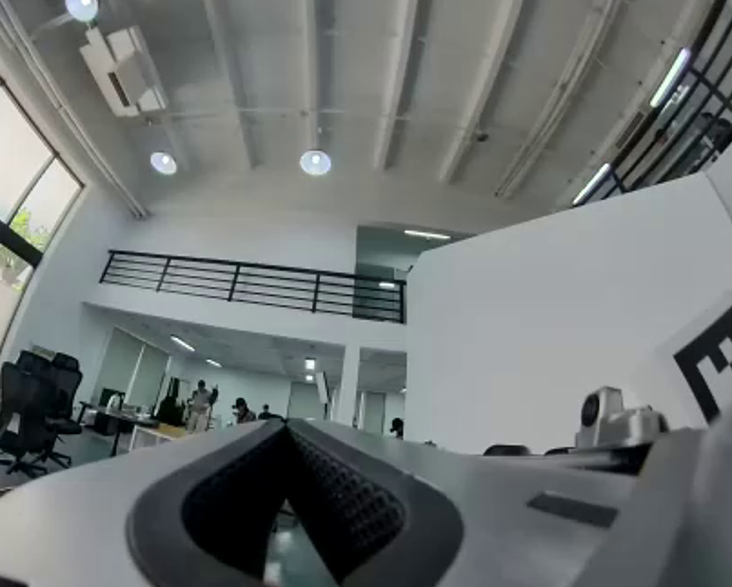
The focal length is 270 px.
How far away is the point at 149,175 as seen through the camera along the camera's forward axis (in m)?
4.768

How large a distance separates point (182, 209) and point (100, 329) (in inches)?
128.50

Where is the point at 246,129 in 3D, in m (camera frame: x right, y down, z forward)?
(-2.152, -3.223, 4.457)

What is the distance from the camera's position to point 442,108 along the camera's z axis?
4.750 metres

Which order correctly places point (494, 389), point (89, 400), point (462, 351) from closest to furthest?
point (494, 389) → point (462, 351) → point (89, 400)

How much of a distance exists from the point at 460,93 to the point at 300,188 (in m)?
3.638

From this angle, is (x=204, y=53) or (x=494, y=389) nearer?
(x=494, y=389)

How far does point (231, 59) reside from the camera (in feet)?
10.588

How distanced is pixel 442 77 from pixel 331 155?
103.18 inches

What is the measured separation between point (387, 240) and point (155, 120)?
5636 millimetres

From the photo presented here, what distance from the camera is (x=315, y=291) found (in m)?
4.697

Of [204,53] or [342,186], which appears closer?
[204,53]

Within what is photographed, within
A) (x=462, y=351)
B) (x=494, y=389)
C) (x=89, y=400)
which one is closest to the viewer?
(x=494, y=389)

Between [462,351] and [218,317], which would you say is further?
[218,317]

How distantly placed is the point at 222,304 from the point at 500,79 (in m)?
6.246

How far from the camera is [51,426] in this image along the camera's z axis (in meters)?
1.155

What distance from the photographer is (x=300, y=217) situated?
17.250 ft

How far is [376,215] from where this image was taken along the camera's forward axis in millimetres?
5579

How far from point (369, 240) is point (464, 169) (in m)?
2.650

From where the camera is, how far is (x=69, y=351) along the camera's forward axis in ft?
10.440

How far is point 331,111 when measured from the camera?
4345 mm

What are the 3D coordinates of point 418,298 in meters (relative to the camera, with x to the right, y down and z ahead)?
(0.791, 0.082, 4.241)

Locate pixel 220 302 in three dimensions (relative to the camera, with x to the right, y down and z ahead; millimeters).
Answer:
(-2416, 167, 4159)
